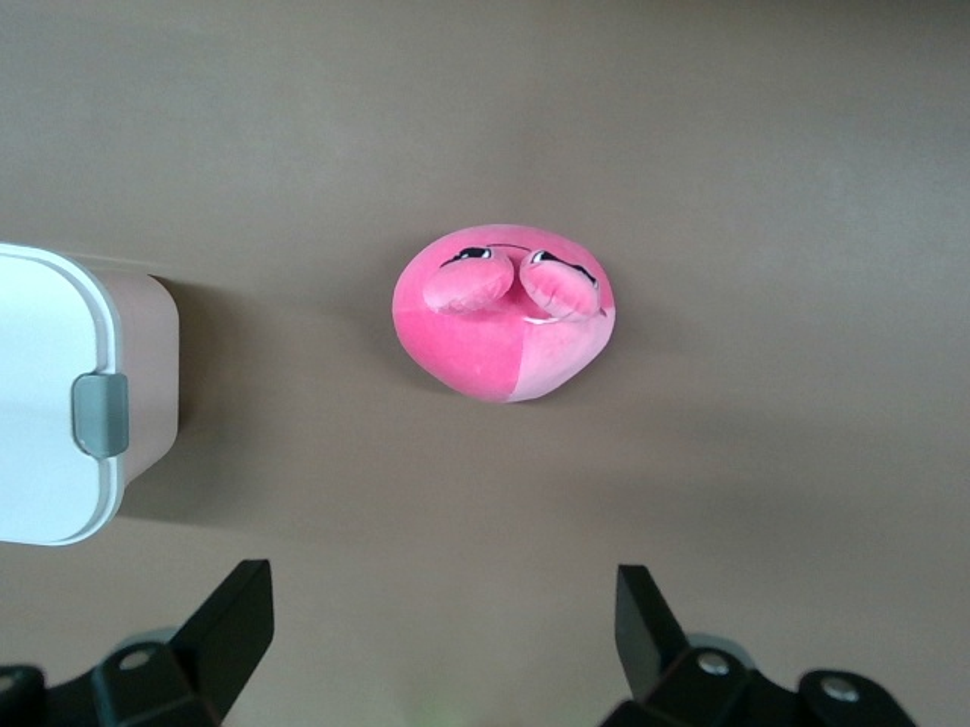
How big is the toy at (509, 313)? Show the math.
Real span ≈ 17.8 cm
Endpoints: (393, 313), (614, 313)
Span in pixels = 614 - 393 = 221 px
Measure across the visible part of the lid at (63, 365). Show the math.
Real span ≈ 22.2 cm
Endpoints: (63, 258), (63, 542)
Span in pixels = 542 - 258 = 284 px
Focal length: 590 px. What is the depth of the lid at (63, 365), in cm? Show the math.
Depth = focal length * real span / span in pixels = 590 * 22.2 / 284 = 46.1 cm
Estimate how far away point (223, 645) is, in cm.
12.2
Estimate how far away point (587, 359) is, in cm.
47.9
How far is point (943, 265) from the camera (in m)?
0.544
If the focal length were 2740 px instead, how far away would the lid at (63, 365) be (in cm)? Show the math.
Depth = focal length * real span / span in pixels = 2740 * 22.2 / 284 = 214.2 cm
